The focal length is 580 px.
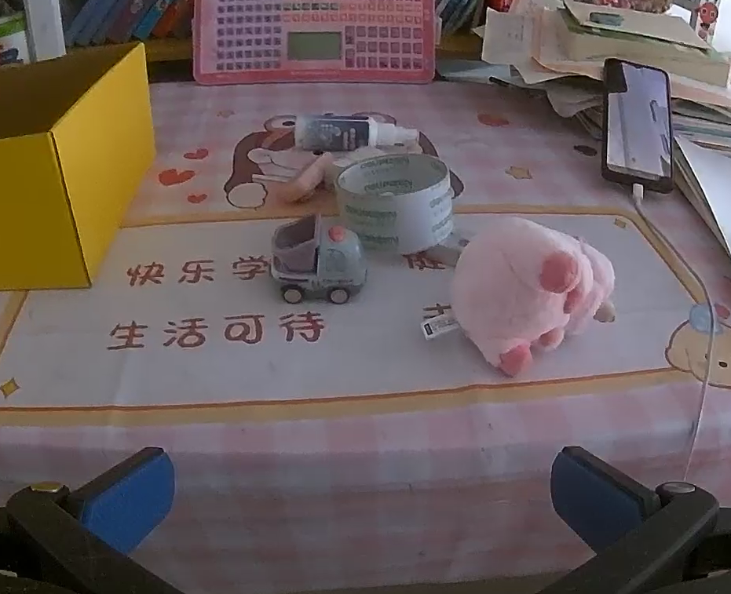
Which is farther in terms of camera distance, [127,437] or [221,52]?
[221,52]

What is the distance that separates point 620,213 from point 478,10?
465 millimetres

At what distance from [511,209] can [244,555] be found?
344mm

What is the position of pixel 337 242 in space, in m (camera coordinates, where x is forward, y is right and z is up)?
(0.365, -0.018, 0.034)

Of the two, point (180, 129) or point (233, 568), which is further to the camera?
point (180, 129)

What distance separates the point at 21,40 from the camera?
0.728 metres

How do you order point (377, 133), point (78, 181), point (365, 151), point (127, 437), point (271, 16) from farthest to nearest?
1. point (271, 16)
2. point (377, 133)
3. point (365, 151)
4. point (78, 181)
5. point (127, 437)

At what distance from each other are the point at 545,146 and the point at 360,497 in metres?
0.452

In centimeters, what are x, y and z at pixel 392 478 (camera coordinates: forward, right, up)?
(29.8, 1.5, -9.5)

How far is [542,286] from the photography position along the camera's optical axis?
0.300 m

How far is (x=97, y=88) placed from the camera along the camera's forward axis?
37.9cm

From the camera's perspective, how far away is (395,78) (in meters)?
0.738

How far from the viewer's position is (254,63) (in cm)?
71.5

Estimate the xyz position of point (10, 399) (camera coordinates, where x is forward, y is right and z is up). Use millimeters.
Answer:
(300, -210, -60)

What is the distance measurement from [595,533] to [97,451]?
261mm

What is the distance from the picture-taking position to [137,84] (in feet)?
1.526

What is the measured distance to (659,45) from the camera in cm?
57.5

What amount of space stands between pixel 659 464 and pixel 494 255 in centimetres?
16.0

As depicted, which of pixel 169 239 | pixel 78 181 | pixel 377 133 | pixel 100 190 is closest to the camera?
pixel 78 181

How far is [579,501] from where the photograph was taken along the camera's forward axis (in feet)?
0.365

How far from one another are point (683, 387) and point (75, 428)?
0.364 metres

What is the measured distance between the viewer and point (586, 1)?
74.4 centimetres

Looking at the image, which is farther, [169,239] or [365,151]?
[365,151]
